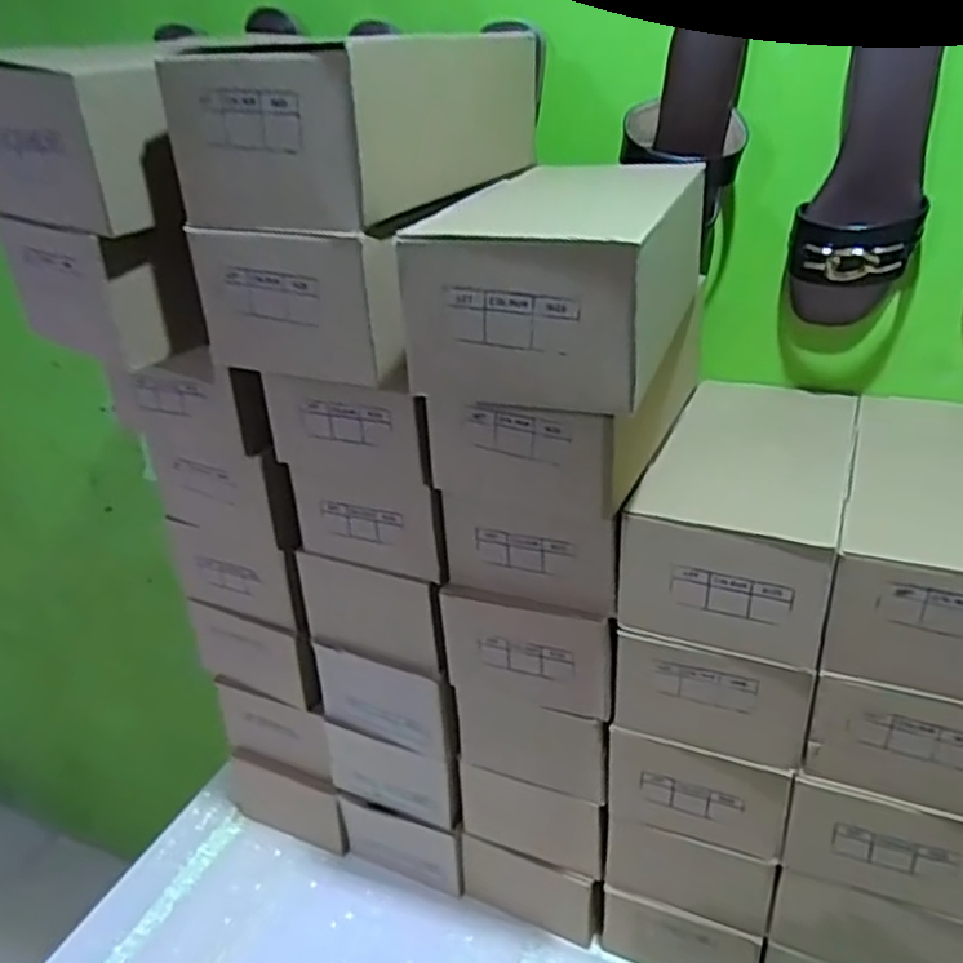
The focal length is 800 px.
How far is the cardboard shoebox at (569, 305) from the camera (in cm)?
54.0
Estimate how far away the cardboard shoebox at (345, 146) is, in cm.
57.8
